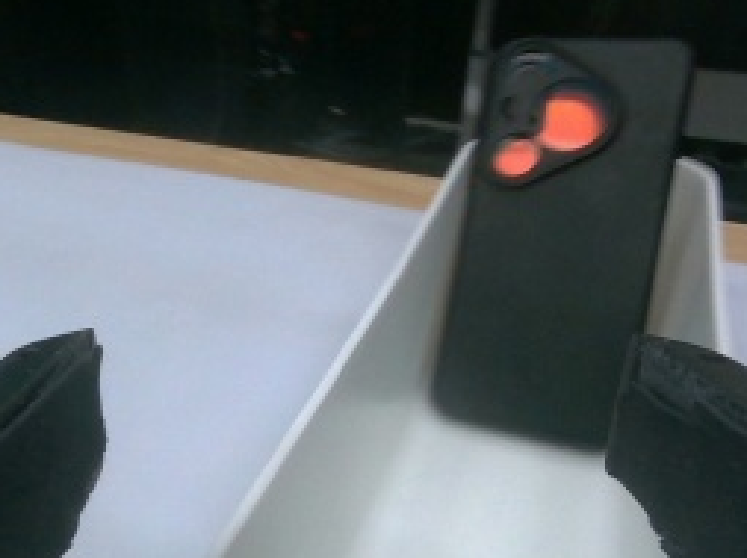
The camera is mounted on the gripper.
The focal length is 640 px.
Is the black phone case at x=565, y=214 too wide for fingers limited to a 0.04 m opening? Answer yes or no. Yes
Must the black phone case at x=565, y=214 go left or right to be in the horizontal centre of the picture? Left
